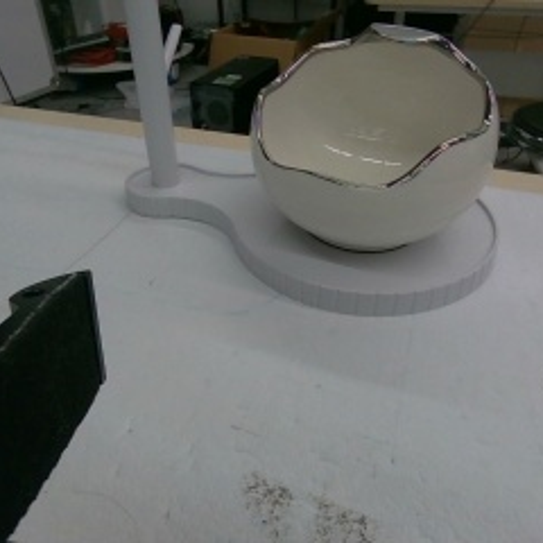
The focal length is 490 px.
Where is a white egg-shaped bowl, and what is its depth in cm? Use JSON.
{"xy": [374, 134], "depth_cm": 31.5}
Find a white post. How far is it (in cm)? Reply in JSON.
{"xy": [154, 130], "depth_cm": 32.8}
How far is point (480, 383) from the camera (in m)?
0.224
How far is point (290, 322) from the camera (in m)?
0.257
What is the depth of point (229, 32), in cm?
243.5
